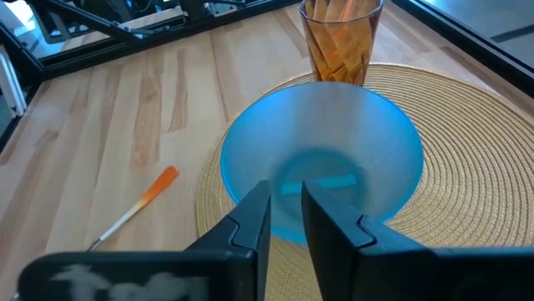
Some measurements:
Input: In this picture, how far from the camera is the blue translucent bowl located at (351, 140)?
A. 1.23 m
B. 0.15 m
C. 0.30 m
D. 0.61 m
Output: C. 0.30 m
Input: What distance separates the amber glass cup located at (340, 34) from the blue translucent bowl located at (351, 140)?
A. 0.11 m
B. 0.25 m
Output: A. 0.11 m
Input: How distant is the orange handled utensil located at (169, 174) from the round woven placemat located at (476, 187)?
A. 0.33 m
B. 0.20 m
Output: A. 0.33 m
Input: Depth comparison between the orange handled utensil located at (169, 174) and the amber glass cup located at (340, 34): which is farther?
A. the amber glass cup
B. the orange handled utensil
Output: B. the orange handled utensil
